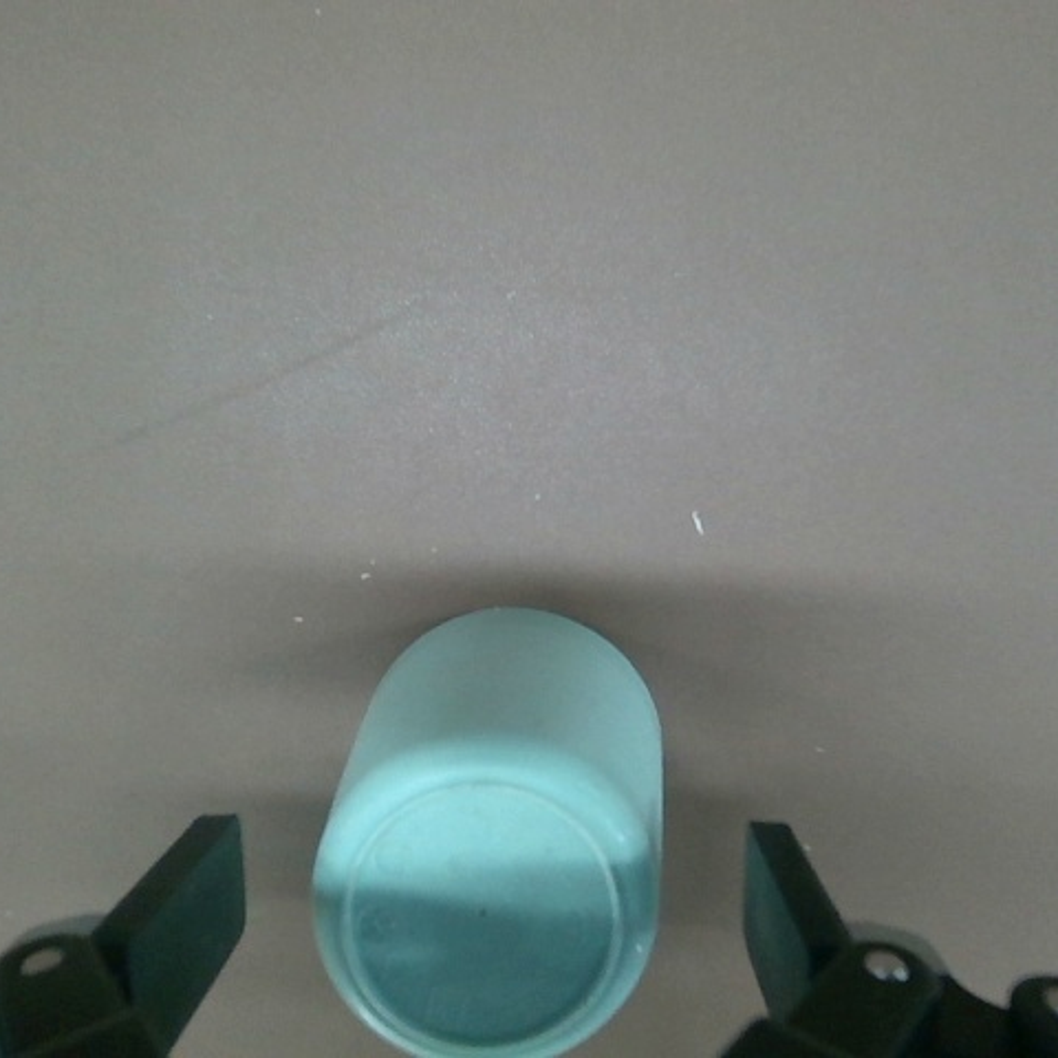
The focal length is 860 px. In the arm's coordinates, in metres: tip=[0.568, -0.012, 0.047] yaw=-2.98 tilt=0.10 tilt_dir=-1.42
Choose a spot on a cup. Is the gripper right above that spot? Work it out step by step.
Cup: pixel (488, 869)
Spot straight below the gripper: (502, 842)
Gap right in the image: about -0.001 m
Gap up in the image: about 0.009 m, ignoring height (the point only appears below the landing spot because of the viewpoint)
Image right, in the arm's axes = (cos(yaw), sin(yaw)) = (cos(-2.98), sin(-2.98)) = (-0.987, -0.161)
Image up, in the arm's axes = (-sin(yaw), cos(yaw)) = (0.161, -0.987)
Move = gap right * image right + gap up * image up = -0.001 * (-0.987, -0.161) + 0.009 * (0.161, -0.987) = (0.002, -0.009) m
Goal = tip + move = (0.568, -0.012) + (0.002, -0.009) = (0.570, -0.021) m
Distance to move = sqrt(0.002^2 + (-0.009)^2) = 0.009 m
Lined up (within 0.02 m)? 0.009 < 0.02, so yes
